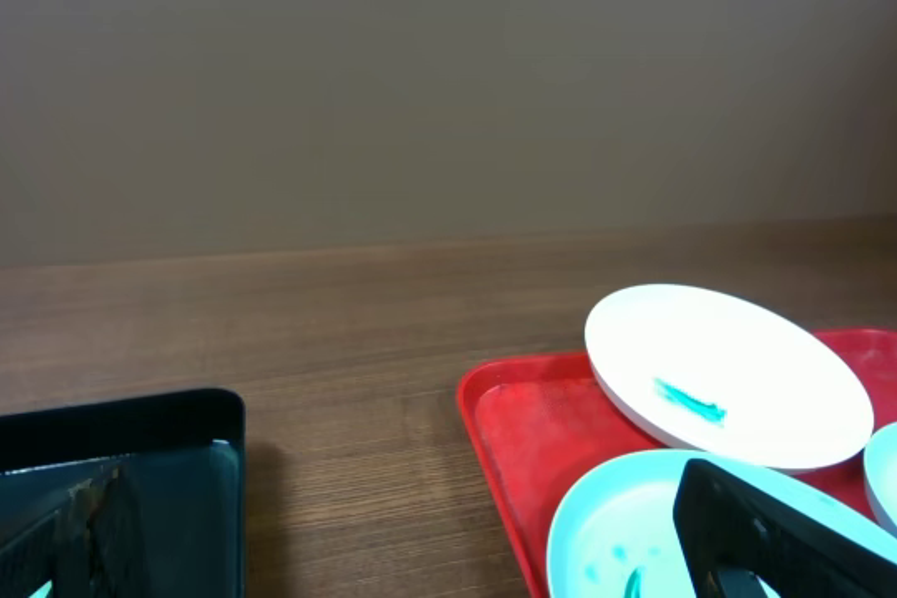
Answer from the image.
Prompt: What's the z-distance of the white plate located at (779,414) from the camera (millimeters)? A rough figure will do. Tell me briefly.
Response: Somewhere near 373 mm.

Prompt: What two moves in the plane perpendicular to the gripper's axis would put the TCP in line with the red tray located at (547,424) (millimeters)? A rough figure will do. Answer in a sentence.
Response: The in-plane displacement from the gripper axis to the red tray located at (547,424) amounts to 93 mm to the right and 164 mm down.

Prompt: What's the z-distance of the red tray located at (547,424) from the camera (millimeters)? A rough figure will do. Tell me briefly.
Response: Somewhere near 365 mm.

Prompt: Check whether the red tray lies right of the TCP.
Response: Yep

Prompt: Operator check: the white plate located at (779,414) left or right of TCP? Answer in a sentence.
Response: I'd say right.

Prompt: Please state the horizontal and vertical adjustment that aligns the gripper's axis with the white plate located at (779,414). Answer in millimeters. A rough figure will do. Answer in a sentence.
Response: Shift 259 mm to the right and 164 mm down.

